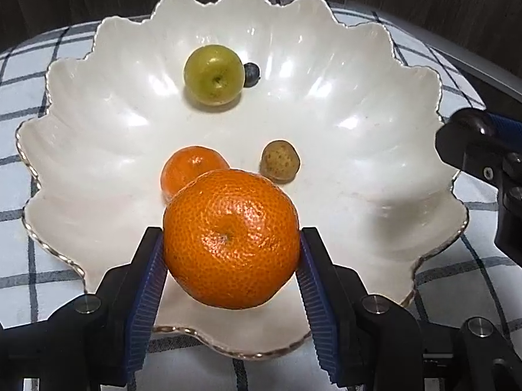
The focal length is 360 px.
(1) Suppose a robot must pull the white bowl at (360, 119), not push it, so it lines up with the image centre. Which side of the white bowl at (360, 119) should the gripper hold, left or right?
Solution: left
(2) Would rotating the camera to the left push the white bowl at (360, 119) further from the centre of view?
Solution: yes
